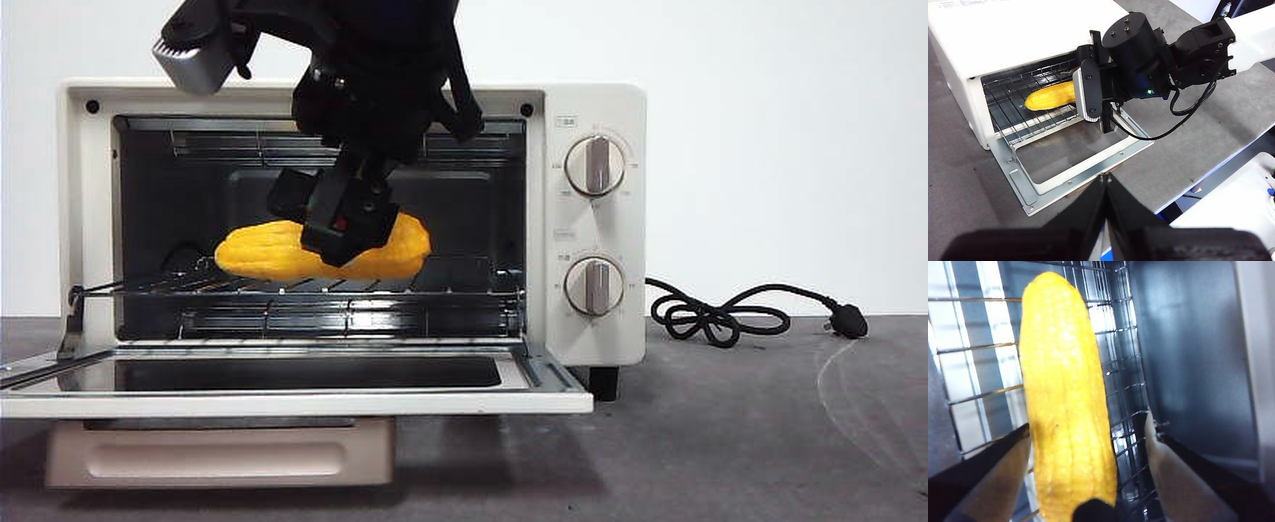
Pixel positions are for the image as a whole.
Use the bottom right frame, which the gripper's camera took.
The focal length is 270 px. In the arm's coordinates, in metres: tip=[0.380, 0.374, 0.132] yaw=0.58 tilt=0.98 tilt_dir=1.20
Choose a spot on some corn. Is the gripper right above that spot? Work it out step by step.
Corn: pixel (1065, 404)
Going straight down, the gripper lands at: (1090, 430)
Error right in the image ≈ -0.014 m
Error up in the image ≈ 0.013 m
Image right, in the arm's axes = (cos(yaw), sin(yaw)) = (cos(0.58), sin(0.58)) = (0.836, 0.548)
Image up, in the arm's axes = (-sin(yaw), cos(yaw)) = (-0.548, 0.836)
Move = error right × image right + error up × image up = -0.014 × (0.836, 0.548) + 0.013 × (-0.548, 0.836) = (-0.019, 0.003) m
New position = tip + move = (0.380, 0.374) + (-0.019, 0.003) = (0.361, 0.377) m
Distance to move = √((-0.019)² + 0.003²) = 0.019 m
Lined up (within 0.02 m)? 0.019 < 0.02, so yes
